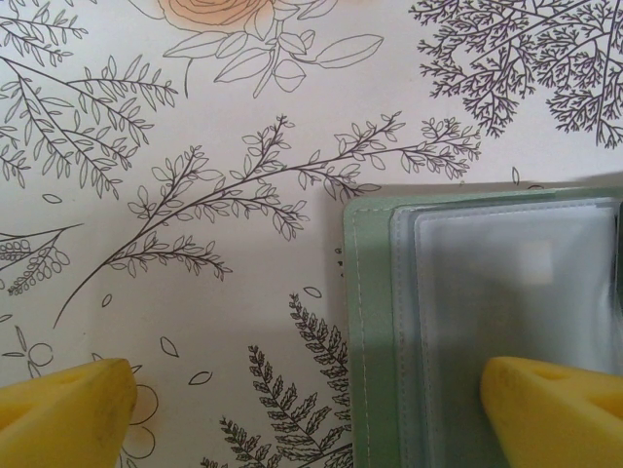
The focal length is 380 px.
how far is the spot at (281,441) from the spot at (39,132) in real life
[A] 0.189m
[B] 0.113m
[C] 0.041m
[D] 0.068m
[B]
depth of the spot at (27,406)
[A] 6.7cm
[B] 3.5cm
[A]
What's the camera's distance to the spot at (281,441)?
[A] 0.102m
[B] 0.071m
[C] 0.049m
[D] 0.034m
[A]
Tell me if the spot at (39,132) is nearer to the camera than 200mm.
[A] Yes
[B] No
[A]
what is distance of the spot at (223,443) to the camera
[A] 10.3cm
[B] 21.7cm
[A]
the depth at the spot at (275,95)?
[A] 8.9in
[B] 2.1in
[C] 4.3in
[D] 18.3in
[C]
